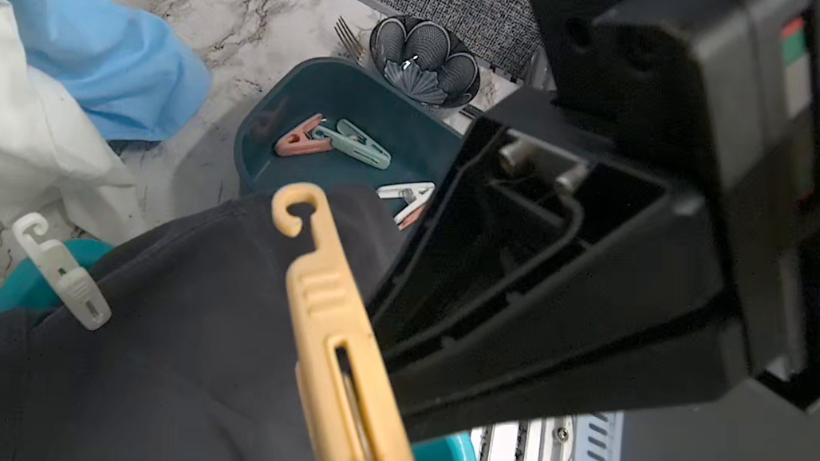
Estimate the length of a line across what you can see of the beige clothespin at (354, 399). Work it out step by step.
Physical size: about 1.4 cm
Edge pixels: (304, 414), (391, 388)
Size in pixels = sqrt((391 - 304)^2 + (414 - 388)^2) = 91 px
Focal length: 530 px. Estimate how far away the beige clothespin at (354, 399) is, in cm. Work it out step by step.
Distance from the camera = focal length * physical size / size in pixels = 530 * 1.4 / 91 = 8.2 cm
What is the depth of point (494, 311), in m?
0.10
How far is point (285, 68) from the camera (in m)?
0.53
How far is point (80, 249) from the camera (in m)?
0.28
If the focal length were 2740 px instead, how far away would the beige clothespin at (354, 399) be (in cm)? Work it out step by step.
Distance from the camera = focal length * physical size / size in pixels = 2740 * 1.4 / 91 = 42.2 cm
